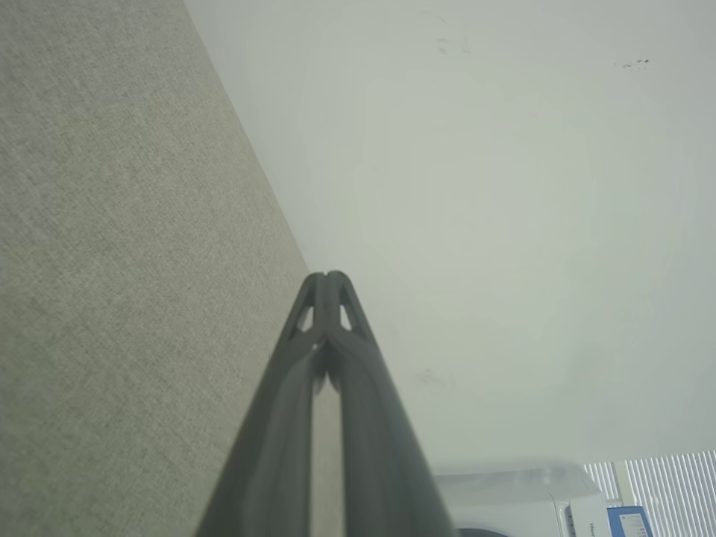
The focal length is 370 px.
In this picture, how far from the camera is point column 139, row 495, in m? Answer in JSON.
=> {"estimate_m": 0.170}
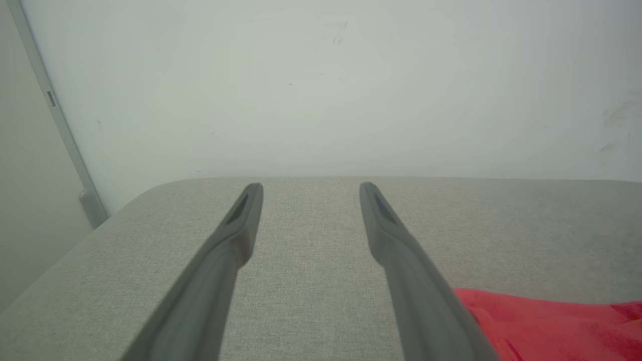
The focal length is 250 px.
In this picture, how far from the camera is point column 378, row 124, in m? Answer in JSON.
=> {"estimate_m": 0.612}
